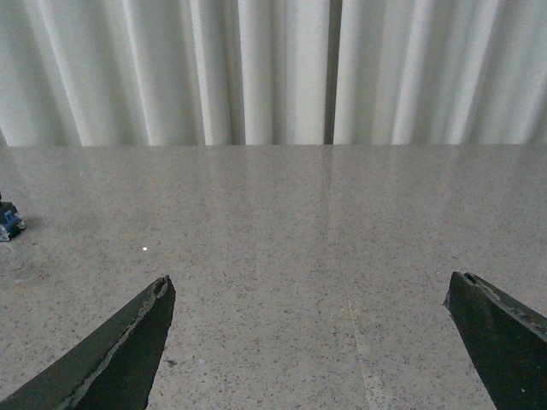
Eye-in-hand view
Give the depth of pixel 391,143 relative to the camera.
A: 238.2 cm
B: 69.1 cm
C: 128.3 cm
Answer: B
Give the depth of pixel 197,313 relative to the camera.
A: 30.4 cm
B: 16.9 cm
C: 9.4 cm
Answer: A
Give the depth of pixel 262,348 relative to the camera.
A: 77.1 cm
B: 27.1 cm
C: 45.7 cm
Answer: B
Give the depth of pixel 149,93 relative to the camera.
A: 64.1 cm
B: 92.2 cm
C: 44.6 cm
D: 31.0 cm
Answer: A
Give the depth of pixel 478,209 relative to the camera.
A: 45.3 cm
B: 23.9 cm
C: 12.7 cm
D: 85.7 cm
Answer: A
